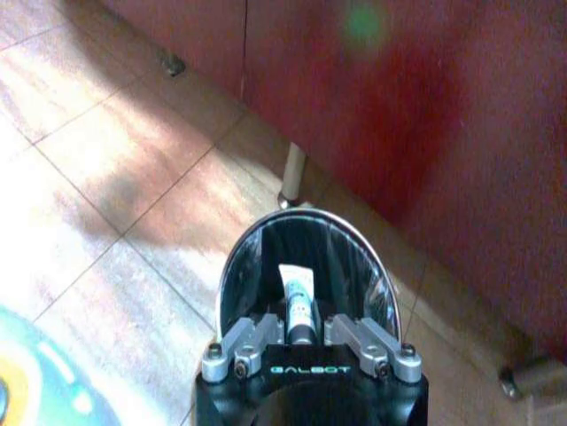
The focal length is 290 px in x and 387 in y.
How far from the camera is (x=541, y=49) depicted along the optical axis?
0.313 m

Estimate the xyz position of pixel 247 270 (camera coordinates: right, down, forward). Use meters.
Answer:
(-0.053, 0.054, 0.403)

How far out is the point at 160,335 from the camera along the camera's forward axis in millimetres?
565

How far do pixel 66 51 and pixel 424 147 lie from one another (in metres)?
1.028

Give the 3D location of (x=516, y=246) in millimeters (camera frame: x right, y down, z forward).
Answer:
(344, 31, 427)

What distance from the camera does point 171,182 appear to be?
28.56 inches

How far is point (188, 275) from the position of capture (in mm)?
627

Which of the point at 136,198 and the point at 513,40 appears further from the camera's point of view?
the point at 136,198

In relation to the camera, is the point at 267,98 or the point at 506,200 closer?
the point at 506,200

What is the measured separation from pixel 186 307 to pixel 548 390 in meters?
0.736

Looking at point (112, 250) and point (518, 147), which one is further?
point (112, 250)

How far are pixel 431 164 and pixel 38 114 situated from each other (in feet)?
3.073

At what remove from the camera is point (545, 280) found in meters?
0.425

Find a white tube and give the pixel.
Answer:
(296, 294)

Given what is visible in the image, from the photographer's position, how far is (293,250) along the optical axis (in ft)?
1.414

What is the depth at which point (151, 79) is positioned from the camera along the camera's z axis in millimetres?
877

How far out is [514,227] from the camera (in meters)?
0.416

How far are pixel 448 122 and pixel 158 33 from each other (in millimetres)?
614
